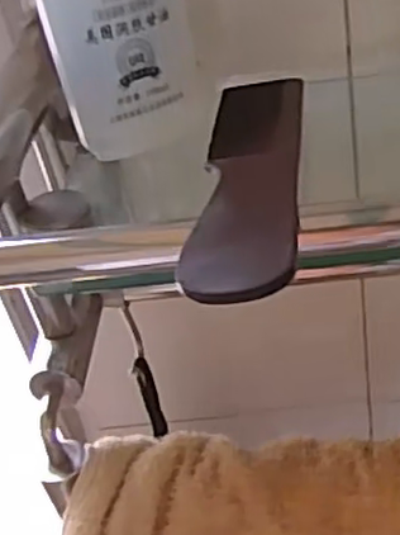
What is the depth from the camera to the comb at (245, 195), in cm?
30.1
